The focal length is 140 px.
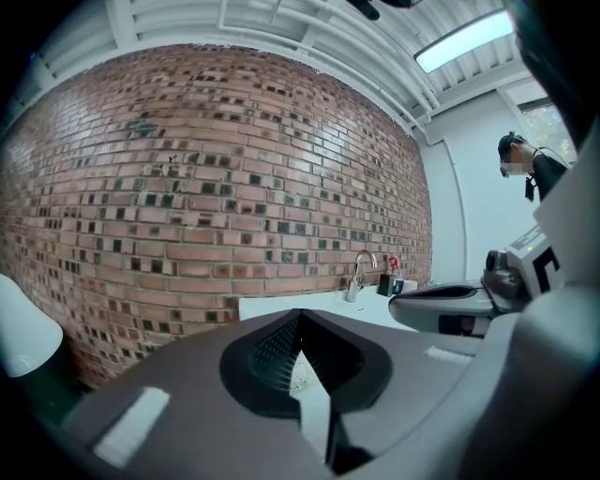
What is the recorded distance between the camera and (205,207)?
45.5 cm

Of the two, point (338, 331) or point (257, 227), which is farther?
point (257, 227)

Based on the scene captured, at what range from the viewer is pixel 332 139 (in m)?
0.703

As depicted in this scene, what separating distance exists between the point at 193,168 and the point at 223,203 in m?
0.193

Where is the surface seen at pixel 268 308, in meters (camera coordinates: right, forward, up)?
(-0.114, 0.483, -0.255)

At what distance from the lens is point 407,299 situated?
118mm

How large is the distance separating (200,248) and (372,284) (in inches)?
35.70

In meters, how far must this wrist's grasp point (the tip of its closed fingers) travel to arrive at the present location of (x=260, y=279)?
0.461

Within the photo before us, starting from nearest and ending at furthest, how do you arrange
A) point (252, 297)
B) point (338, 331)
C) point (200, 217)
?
point (338, 331) → point (200, 217) → point (252, 297)

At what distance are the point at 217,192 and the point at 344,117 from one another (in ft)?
3.108

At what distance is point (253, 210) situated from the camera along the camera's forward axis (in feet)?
1.726

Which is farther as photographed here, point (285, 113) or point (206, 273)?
point (285, 113)

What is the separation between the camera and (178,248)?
0.412m

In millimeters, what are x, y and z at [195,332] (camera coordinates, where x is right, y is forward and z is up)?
(-401, 414, -358)

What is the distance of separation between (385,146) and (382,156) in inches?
6.35

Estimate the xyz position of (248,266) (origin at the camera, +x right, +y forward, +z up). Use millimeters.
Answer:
(-192, 514, -102)

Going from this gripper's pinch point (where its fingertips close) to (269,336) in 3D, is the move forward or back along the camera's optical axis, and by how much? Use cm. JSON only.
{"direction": "back", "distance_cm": 4.6}

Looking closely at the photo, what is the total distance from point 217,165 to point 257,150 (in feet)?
0.595

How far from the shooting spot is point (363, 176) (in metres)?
0.784

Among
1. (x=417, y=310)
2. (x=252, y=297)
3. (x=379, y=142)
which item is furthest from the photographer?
(x=379, y=142)

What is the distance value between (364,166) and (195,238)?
978 mm

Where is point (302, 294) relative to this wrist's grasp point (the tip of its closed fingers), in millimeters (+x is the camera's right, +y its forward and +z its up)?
(5, 490, -190)

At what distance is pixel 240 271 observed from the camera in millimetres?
501

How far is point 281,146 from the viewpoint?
579 mm

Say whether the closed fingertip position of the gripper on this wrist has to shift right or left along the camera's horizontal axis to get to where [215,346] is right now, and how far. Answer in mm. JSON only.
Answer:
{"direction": "left", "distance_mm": 47}

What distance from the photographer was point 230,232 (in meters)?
0.489

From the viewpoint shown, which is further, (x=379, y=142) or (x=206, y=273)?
(x=379, y=142)
